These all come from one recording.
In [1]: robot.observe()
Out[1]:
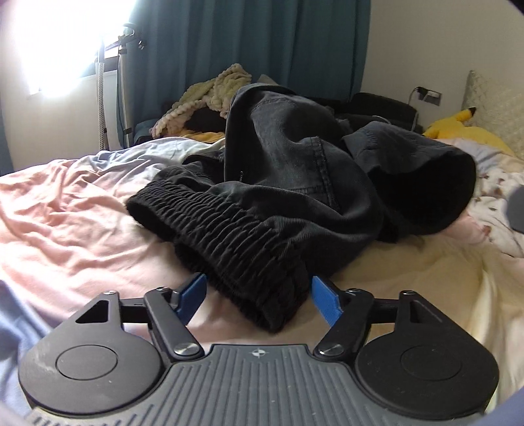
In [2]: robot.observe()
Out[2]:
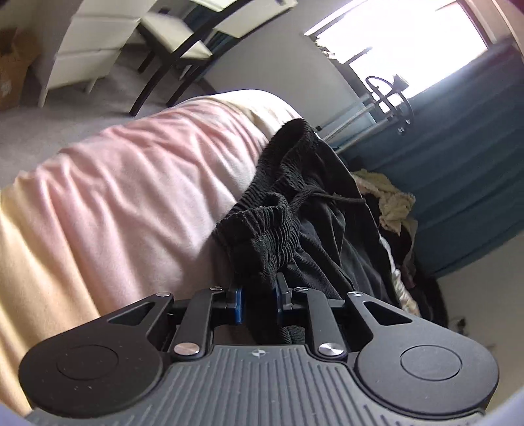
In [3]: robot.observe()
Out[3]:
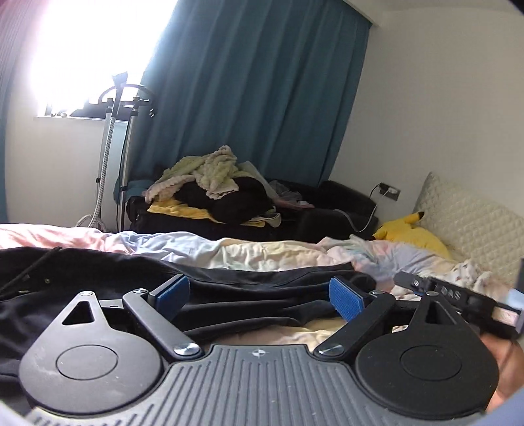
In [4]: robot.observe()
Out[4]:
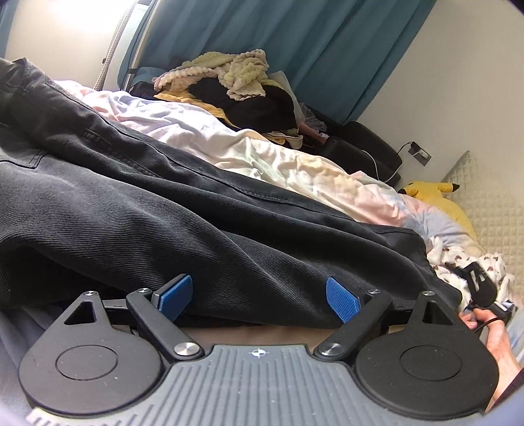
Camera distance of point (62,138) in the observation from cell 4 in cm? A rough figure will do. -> 16
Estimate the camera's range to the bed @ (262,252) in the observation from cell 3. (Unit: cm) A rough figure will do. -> 71
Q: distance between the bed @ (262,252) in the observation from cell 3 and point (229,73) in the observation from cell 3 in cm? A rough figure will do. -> 129
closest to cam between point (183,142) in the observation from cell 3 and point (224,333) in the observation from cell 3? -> point (224,333) in the observation from cell 3
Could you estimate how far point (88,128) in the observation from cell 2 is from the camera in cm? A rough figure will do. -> 79
